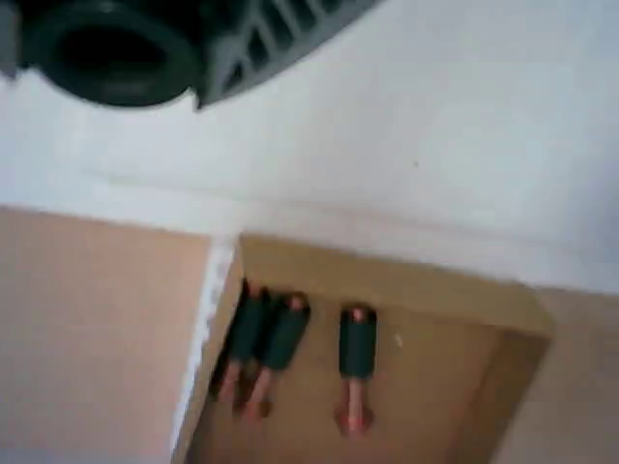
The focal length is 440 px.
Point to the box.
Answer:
(387,282)

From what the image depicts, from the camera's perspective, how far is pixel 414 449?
1.080 feet

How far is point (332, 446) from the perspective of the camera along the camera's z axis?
1.071ft

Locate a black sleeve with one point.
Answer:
(98, 49)
